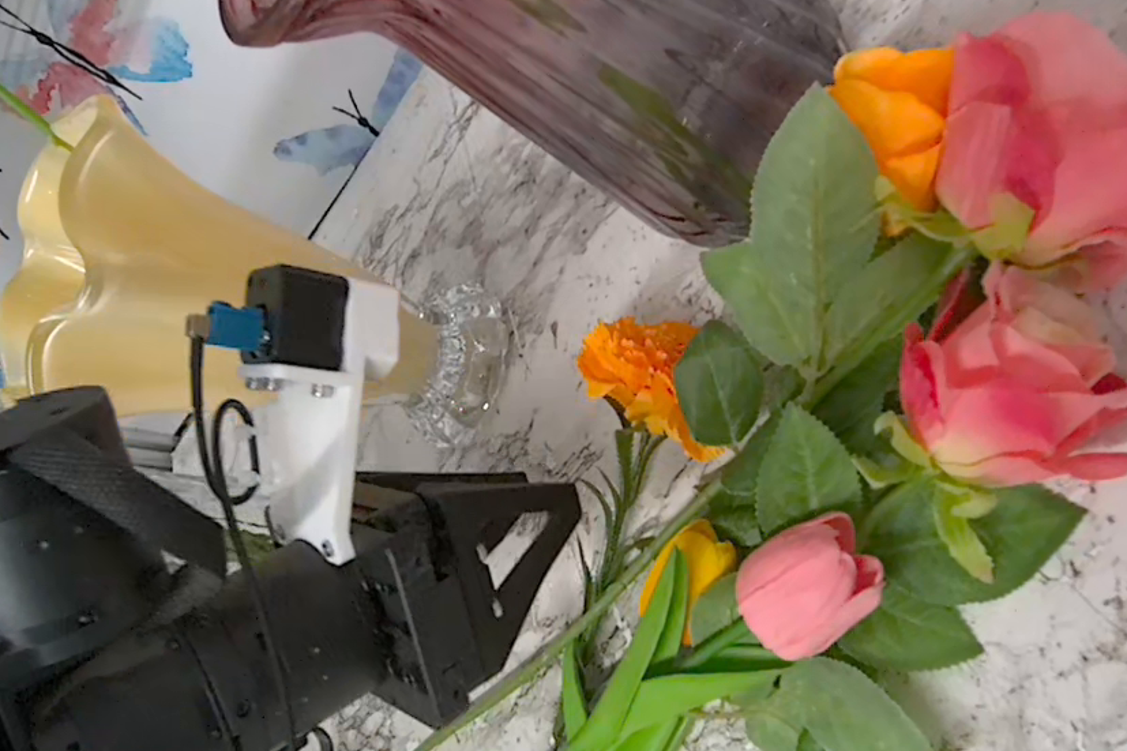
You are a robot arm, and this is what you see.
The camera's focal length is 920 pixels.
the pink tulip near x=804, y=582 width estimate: 3.9 cm
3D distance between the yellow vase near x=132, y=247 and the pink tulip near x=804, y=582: 27.9 cm
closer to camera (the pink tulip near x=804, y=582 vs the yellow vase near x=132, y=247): the pink tulip
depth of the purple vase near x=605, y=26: 29.8 cm
